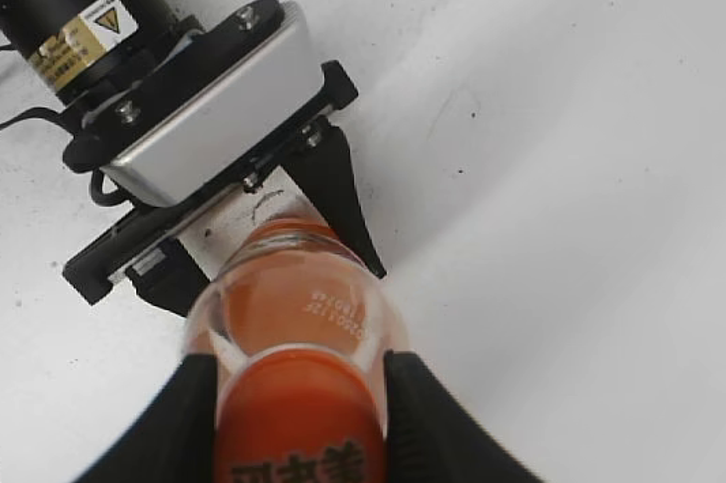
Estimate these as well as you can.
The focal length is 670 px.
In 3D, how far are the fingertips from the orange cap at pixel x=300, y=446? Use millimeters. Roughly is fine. roughly 17 millimeters
